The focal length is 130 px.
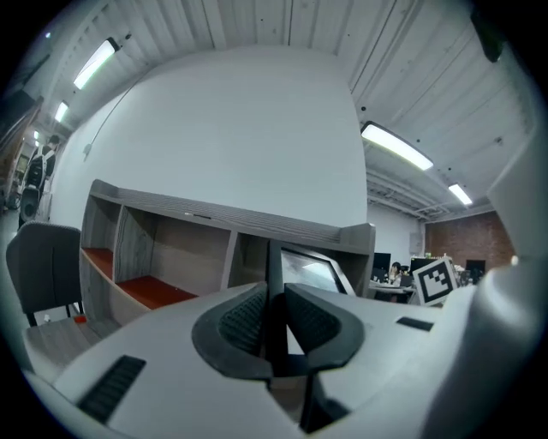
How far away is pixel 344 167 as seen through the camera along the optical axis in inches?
14.83

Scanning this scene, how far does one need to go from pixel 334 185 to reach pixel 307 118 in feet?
0.92

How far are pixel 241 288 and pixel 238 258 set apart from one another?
0.16 m

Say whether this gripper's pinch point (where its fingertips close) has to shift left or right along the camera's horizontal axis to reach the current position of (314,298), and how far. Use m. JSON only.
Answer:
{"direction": "right", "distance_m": 0.020}

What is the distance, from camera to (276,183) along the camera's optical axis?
1.169 feet

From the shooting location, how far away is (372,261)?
0.665 ft

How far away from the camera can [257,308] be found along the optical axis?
9.3 cm

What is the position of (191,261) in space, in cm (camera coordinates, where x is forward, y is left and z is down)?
(32.3, 23.0, 12.1)

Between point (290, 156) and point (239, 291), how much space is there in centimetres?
38.5

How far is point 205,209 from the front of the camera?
331 millimetres

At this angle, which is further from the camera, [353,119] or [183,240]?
[353,119]

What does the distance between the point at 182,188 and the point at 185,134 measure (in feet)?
0.77

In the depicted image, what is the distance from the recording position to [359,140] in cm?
40.2

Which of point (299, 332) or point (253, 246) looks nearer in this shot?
point (299, 332)

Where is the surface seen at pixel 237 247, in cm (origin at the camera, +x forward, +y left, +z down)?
(22.4, 6.3, 5.0)

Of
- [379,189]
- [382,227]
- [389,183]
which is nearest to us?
[389,183]

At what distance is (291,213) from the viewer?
1.133ft

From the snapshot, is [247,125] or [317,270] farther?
[247,125]

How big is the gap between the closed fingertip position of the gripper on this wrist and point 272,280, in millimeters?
12

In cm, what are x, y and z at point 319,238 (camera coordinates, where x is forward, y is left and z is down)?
(32.9, -12.4, 5.1)

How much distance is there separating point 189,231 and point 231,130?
35.7 cm

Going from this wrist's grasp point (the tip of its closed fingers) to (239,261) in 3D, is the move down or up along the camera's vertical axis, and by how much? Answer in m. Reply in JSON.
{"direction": "down", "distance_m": 0.036}

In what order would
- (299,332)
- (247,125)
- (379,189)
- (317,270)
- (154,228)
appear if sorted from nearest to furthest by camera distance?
(299,332), (317,270), (154,228), (247,125), (379,189)

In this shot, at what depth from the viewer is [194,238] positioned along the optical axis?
1.094ft

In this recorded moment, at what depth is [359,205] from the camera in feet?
1.18

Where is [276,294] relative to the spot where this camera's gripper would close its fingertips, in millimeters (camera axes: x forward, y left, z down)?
(1, 5, 17)

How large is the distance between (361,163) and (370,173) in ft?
8.28
